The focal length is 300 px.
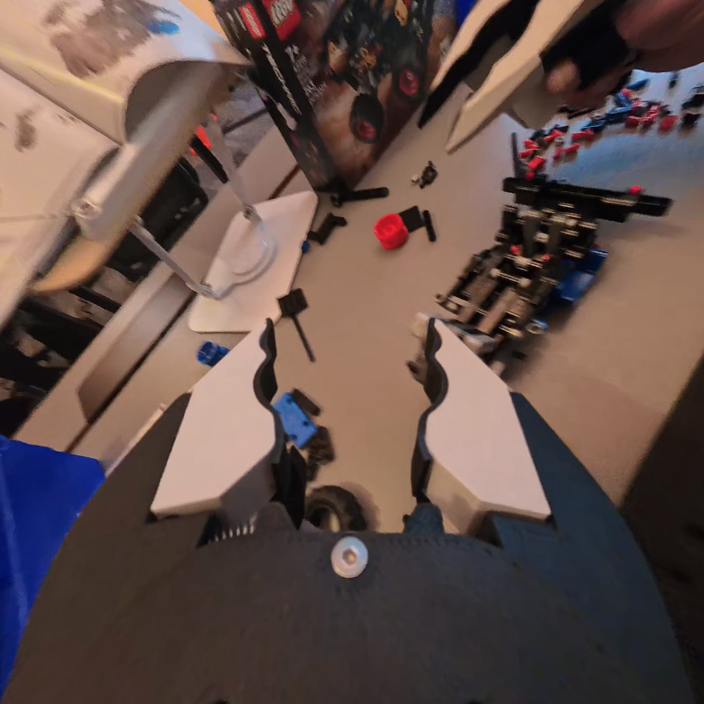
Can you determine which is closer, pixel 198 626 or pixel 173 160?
pixel 198 626

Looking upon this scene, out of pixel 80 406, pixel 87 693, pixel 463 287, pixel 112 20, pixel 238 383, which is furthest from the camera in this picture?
pixel 80 406

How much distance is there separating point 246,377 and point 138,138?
0.27 m

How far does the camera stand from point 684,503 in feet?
0.48

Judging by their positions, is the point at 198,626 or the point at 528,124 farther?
the point at 528,124

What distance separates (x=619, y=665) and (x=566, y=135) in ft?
1.29

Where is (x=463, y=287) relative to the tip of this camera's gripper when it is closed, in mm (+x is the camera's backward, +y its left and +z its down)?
(-57, -78, -30)

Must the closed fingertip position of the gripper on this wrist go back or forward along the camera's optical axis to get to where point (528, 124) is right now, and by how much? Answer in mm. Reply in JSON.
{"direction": "forward", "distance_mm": 60}

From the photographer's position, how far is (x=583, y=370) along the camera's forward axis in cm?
20.3

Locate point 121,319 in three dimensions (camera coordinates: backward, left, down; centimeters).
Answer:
(-52.1, 40.6, -5.8)

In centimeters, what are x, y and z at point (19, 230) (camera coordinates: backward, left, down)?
(-21.4, 24.1, -8.8)

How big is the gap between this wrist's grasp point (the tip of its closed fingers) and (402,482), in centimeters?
14.0

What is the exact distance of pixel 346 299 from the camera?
1.053 feet

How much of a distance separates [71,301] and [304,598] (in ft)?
10.52

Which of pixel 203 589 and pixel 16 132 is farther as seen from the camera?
pixel 16 132

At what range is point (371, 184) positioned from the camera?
382mm

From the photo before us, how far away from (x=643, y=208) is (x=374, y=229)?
0.21m

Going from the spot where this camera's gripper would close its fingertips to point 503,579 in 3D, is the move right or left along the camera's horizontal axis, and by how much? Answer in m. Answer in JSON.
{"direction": "right", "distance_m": 0.024}

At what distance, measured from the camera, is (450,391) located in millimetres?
89

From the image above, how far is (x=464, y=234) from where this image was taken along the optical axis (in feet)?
0.95

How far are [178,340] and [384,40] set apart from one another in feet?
1.45

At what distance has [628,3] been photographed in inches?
6.33

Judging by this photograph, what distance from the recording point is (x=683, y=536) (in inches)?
5.58

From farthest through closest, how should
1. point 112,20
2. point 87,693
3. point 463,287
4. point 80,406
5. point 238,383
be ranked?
point 80,406
point 112,20
point 463,287
point 238,383
point 87,693

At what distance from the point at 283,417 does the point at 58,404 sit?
0.47m

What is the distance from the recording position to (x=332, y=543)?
5.1cm

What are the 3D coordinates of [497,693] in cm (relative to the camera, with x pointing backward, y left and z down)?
(-3.7, -1.8, 4.2)
